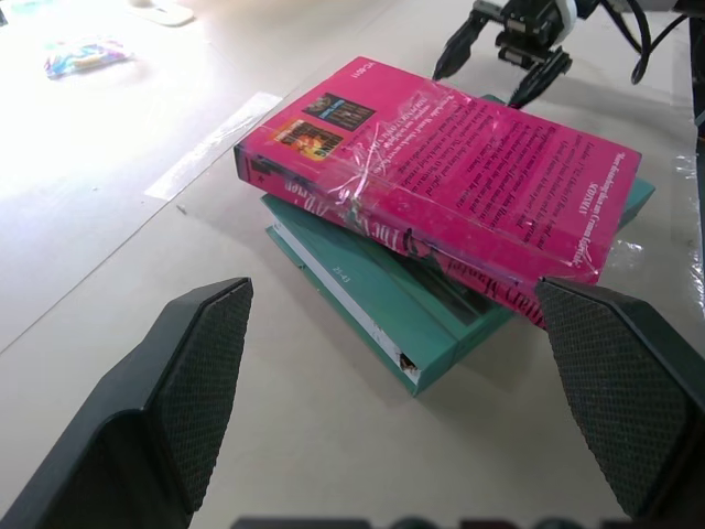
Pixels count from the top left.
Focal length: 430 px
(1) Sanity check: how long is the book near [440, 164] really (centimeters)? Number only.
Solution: 23.0
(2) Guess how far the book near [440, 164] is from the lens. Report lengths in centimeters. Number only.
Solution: 27.5
